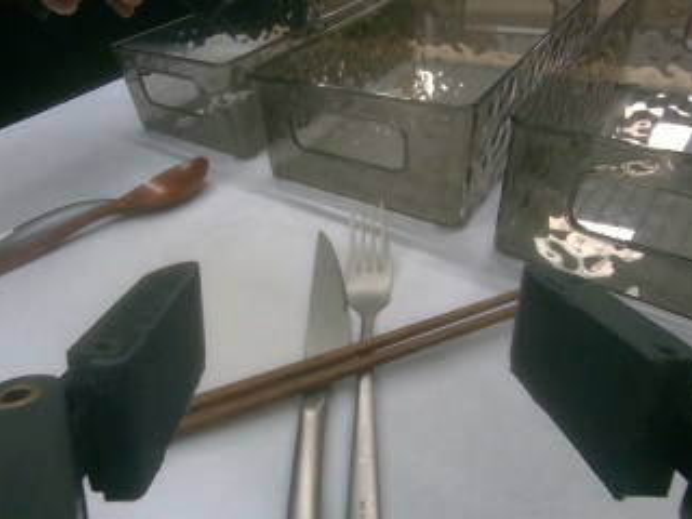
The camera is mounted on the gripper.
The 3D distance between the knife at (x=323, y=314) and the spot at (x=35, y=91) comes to 58.1 cm.
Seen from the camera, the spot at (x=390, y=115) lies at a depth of 25.4 cm.
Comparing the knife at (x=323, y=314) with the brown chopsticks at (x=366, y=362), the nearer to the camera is the brown chopsticks.
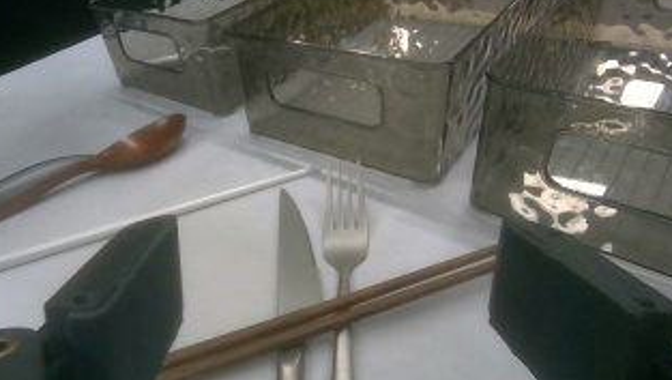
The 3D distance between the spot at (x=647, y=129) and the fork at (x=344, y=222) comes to 14.1 cm.
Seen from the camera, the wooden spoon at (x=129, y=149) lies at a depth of 32.0 cm.
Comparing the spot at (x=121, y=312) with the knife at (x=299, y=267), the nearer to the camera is the spot at (x=121, y=312).
